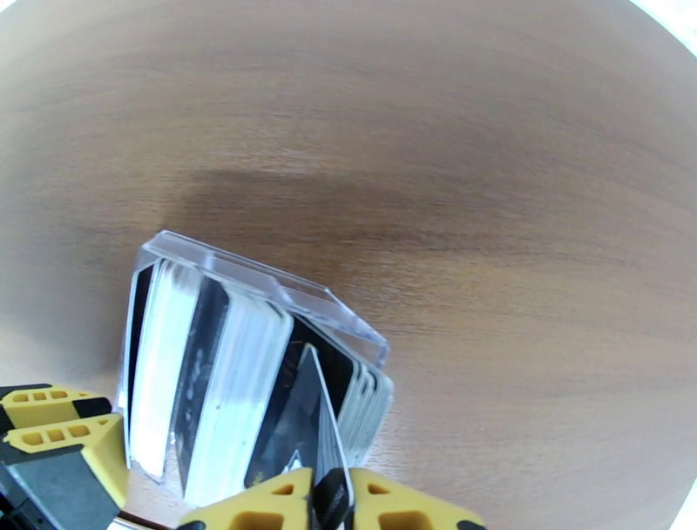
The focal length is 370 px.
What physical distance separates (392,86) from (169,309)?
0.480ft

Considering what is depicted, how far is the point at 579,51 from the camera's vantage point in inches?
6.29

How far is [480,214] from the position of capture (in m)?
0.173

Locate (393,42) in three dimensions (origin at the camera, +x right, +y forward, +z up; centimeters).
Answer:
(2.7, 16.1, 13.0)

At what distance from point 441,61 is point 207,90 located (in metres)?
0.125

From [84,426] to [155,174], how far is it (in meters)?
0.129

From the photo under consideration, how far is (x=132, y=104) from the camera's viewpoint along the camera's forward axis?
163mm

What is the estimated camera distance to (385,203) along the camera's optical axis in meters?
0.172

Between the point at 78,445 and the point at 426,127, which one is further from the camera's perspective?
the point at 426,127

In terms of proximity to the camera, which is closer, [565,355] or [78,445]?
[78,445]

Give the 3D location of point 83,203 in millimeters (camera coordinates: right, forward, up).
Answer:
(-153, 169, 49)

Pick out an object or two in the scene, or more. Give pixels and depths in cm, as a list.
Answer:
- credit cards [236, 383]: 11.4 cm

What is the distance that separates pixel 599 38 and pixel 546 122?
0.363ft

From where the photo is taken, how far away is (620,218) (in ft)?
0.569

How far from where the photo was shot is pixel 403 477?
0.626 ft

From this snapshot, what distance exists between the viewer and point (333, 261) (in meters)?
0.175

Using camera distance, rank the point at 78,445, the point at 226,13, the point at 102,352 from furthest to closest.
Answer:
1. the point at 102,352
2. the point at 226,13
3. the point at 78,445

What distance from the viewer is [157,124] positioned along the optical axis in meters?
0.165
